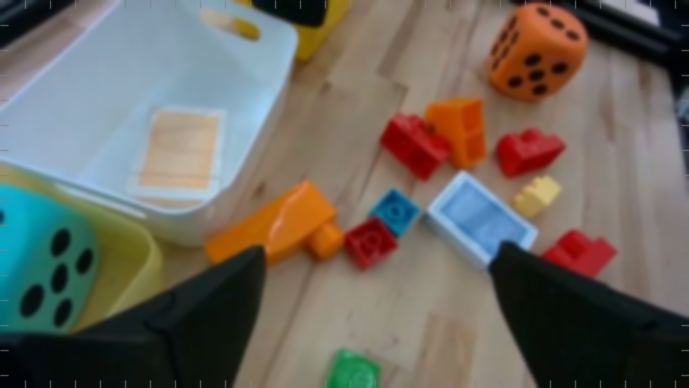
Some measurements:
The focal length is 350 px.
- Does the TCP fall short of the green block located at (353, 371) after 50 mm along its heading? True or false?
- True
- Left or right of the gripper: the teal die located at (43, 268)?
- Left
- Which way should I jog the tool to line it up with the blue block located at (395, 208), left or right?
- Right
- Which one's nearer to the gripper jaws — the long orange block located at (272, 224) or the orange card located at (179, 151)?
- The long orange block
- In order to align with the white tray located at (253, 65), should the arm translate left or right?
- Left
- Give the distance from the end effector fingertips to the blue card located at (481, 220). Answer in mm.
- 234 mm
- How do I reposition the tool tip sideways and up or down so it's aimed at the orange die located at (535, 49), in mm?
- Right 193 mm, up 79 mm
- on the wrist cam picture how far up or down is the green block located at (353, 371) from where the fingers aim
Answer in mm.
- Down 124 mm
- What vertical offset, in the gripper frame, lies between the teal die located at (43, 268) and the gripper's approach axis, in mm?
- Down 47 mm
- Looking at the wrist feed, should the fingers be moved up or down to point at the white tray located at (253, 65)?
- Up
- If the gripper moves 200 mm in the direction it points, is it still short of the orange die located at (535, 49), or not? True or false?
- True
